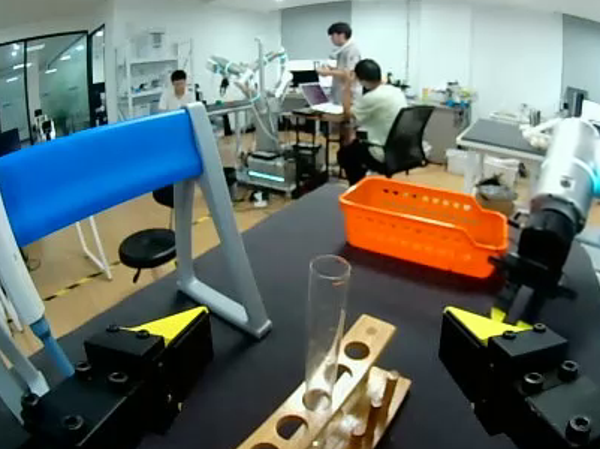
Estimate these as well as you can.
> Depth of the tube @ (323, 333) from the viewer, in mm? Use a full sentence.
Seen from the camera, the tube @ (323, 333) lies at a depth of 167 mm.
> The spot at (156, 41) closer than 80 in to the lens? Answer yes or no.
no
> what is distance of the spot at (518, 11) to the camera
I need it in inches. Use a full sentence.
The spot at (518, 11) is at a depth of 125.6 in.
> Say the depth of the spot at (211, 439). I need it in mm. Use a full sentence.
The spot at (211, 439) is at a depth of 249 mm.
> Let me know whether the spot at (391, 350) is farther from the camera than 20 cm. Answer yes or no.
yes
